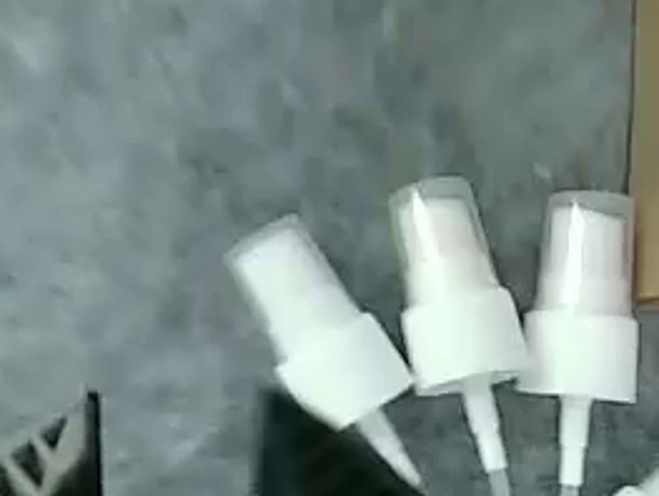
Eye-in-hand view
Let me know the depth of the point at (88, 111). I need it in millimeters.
235 mm
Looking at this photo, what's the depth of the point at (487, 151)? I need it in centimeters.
24.3 cm
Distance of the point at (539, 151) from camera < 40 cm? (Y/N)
Y
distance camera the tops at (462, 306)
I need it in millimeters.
229 mm
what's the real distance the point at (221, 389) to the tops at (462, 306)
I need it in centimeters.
5.1 cm
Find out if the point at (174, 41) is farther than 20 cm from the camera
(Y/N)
Y
